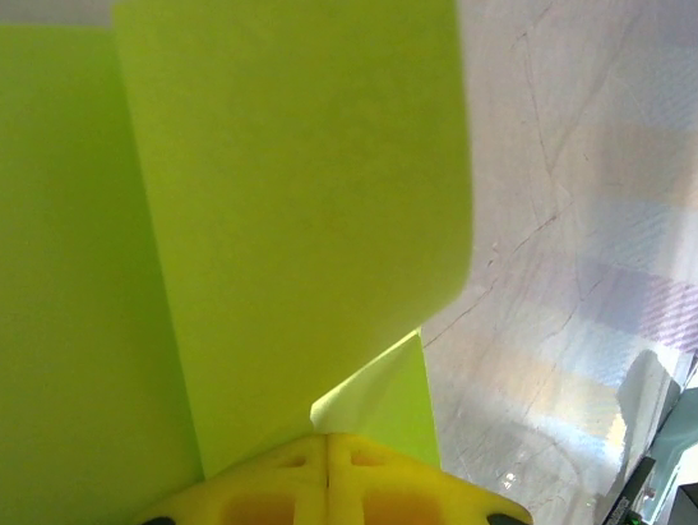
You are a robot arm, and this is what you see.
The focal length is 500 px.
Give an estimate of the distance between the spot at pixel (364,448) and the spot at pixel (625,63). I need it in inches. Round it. About 6 in
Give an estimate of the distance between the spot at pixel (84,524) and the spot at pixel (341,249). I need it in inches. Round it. About 2 in
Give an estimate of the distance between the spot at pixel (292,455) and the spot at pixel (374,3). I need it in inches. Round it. About 3 in
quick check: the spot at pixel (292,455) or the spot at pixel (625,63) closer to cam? The spot at pixel (292,455)
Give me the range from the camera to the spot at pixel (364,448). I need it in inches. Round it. About 3 in
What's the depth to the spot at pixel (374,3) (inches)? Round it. About 3 in
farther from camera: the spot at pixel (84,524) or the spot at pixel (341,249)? The spot at pixel (341,249)
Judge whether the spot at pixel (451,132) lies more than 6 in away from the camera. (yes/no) No
